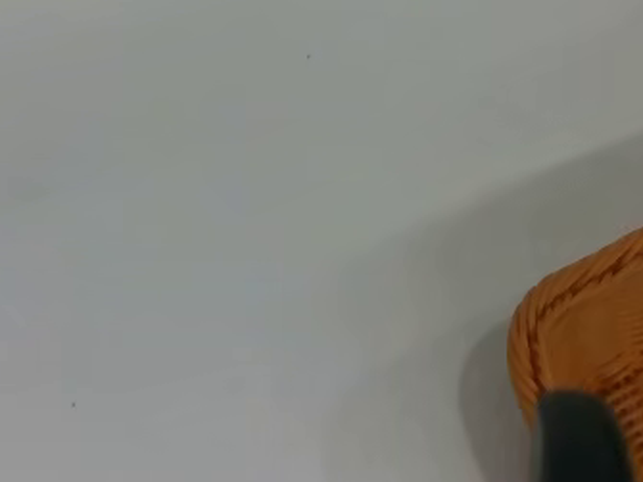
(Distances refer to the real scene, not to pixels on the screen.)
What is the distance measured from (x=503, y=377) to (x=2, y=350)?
8.84 inches

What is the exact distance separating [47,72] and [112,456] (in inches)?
7.68

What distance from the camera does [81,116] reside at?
0.579 m

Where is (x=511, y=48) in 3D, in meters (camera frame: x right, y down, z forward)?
(0.097, -0.098, 0.594)

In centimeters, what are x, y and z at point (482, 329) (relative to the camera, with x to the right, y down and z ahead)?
(7.4, 4.1, 53.9)

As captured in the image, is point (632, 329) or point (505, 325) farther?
point (505, 325)

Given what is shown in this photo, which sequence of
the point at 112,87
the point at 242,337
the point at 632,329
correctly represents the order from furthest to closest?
the point at 112,87, the point at 242,337, the point at 632,329

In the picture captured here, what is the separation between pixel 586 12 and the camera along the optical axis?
23.71 inches

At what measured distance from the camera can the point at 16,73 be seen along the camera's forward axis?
58.8 cm

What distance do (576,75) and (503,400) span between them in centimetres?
17.4

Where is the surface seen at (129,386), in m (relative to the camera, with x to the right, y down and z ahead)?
(-0.085, 0.065, 0.530)

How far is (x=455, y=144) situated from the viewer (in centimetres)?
57.4

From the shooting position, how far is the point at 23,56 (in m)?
0.591

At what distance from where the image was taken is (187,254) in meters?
0.552

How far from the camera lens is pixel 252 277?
548 mm

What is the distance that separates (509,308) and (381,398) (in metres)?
0.074

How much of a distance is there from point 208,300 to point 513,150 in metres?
0.165

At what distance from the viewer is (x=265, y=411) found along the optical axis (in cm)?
52.6

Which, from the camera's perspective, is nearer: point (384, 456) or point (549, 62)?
point (384, 456)

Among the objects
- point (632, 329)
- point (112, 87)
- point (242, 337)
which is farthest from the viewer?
point (112, 87)

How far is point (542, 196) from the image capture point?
564mm

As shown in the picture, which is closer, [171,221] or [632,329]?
[632,329]

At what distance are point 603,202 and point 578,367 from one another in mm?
107
